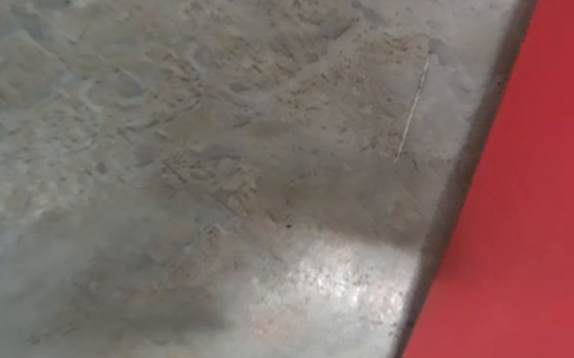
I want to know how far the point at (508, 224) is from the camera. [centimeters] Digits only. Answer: 11.8
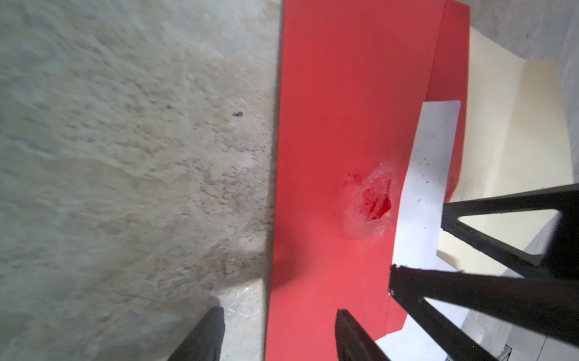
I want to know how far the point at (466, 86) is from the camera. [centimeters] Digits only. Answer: 16.4
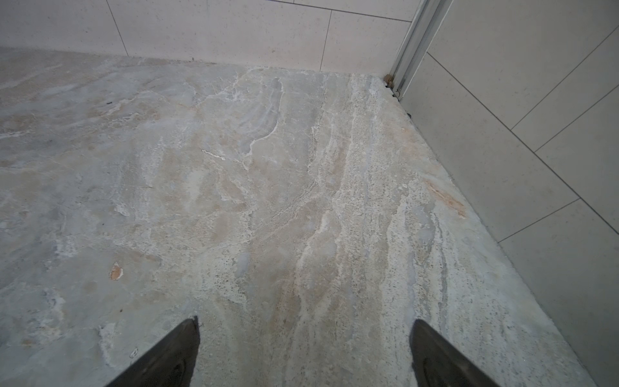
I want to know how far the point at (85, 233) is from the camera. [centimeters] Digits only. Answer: 16.7
